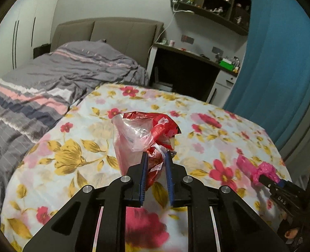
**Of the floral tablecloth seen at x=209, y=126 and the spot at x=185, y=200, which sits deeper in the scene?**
the floral tablecloth seen at x=209, y=126

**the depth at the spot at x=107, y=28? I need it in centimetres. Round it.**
115 cm

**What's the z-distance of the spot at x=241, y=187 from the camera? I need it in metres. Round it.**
0.19 m

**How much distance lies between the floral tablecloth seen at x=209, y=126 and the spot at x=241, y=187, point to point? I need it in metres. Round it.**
0.21 m

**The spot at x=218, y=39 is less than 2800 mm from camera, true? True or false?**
true

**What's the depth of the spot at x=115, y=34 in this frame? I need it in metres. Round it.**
1.18 m

